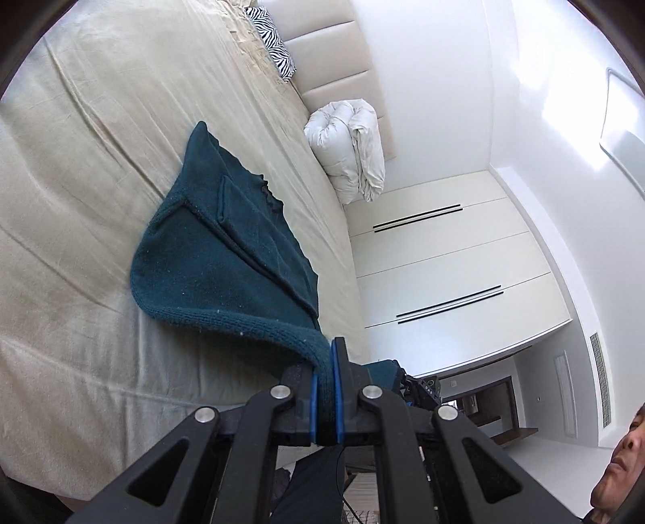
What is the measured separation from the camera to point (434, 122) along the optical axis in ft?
6.01

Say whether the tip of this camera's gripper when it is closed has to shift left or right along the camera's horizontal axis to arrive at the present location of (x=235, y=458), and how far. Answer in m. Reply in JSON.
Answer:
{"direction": "left", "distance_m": 0.022}

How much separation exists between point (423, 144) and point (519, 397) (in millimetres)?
3444

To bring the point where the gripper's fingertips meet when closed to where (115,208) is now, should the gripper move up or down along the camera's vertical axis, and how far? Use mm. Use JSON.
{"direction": "up", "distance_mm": 94}

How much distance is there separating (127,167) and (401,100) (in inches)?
87.50

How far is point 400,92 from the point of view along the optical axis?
156.8 cm

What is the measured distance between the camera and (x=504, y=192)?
7.040 ft

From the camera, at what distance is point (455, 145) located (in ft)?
6.80

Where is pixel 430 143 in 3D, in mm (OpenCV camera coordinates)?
(1090, -1366, 2065)

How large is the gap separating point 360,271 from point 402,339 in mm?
776

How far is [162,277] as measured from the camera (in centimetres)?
19.0

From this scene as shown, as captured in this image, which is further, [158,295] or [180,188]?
[180,188]

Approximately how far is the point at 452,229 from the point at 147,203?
2522 mm

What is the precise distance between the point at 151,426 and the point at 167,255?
0.15m

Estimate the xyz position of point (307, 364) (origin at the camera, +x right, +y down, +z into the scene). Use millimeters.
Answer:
(-6, 36, 99)

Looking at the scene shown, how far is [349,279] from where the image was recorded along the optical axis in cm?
124.3

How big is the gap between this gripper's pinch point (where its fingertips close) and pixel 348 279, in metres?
1.09

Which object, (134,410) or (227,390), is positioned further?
(227,390)

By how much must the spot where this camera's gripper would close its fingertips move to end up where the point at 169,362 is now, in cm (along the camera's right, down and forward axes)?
(-13.0, 3.6, 4.4)

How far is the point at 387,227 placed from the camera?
2.50m

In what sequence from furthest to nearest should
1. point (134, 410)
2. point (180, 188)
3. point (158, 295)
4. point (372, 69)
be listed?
1. point (372, 69)
2. point (180, 188)
3. point (158, 295)
4. point (134, 410)

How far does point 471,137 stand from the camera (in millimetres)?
1957

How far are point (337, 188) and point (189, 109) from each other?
137.7 centimetres

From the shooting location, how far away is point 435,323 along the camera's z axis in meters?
1.89

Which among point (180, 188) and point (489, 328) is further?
point (489, 328)

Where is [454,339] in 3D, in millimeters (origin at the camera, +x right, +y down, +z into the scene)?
(1071, 495, 1775)

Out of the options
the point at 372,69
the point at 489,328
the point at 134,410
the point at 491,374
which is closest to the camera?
the point at 134,410
